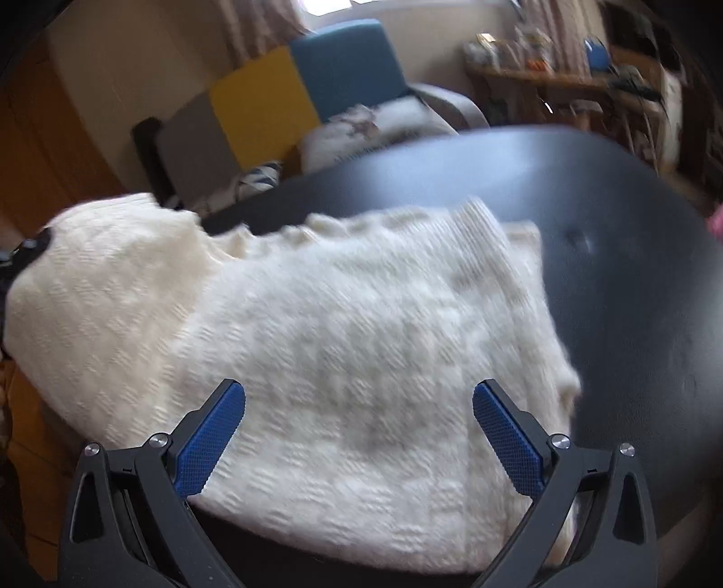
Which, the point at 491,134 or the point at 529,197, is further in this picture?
the point at 491,134

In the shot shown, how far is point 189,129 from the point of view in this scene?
2.873 feet

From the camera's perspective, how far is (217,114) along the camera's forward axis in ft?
2.784

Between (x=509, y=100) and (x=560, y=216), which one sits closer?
(x=560, y=216)

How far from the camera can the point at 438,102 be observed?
659 millimetres

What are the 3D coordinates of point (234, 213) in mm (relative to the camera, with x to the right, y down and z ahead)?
(-224, -163, 461)

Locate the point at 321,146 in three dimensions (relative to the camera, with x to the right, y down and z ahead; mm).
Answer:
(-113, -507, 803)

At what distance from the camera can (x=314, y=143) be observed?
2.694 ft

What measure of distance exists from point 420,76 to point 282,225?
1.225 meters

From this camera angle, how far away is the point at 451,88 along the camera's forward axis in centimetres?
100.2

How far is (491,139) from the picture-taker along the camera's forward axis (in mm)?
333

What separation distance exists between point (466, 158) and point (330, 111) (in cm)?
82.1

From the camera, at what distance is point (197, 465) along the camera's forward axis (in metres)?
0.065

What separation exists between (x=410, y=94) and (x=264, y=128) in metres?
0.584

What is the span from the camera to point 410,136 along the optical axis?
0.735m

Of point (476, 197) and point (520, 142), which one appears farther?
point (520, 142)

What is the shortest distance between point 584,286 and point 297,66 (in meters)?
1.143
